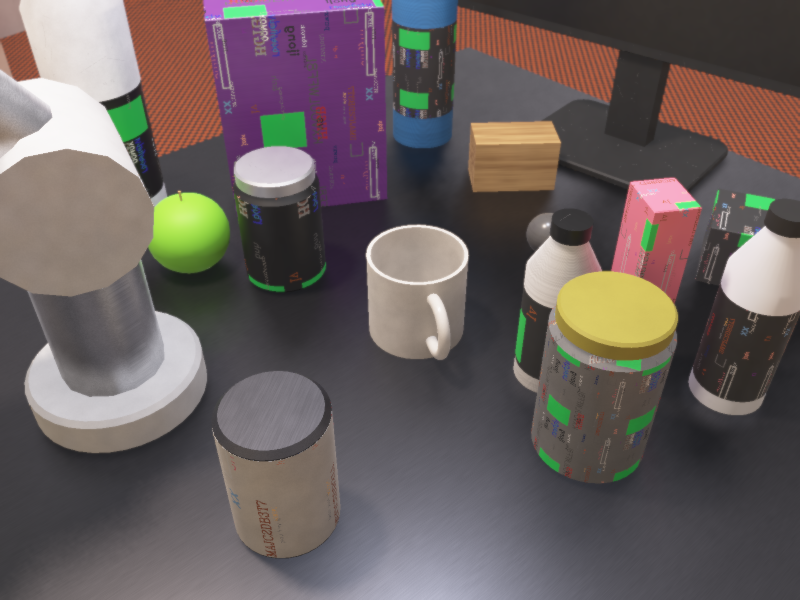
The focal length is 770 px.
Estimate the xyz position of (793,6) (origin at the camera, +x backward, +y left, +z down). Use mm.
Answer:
(-750, -385, -287)

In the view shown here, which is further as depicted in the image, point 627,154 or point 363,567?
point 627,154

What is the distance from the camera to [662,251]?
546 mm

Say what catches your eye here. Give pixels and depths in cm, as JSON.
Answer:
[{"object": "mug", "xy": [417, 302], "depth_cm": 62.6}]

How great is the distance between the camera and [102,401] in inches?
22.87

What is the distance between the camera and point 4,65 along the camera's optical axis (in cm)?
254.6

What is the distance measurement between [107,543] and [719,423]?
1.529 ft

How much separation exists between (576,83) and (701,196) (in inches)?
98.69

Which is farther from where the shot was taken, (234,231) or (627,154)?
(627,154)

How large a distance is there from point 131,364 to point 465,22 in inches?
139.53

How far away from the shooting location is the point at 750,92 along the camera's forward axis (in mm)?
3143

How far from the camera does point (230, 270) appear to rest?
0.766 m

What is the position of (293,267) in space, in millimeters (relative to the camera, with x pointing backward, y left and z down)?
(-715, 99, -30)

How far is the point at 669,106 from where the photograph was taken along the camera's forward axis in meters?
3.044

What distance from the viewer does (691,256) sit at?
0.782 metres

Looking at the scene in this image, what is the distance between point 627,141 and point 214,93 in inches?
99.19

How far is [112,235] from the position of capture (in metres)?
0.491

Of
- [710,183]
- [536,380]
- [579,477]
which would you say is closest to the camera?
[579,477]
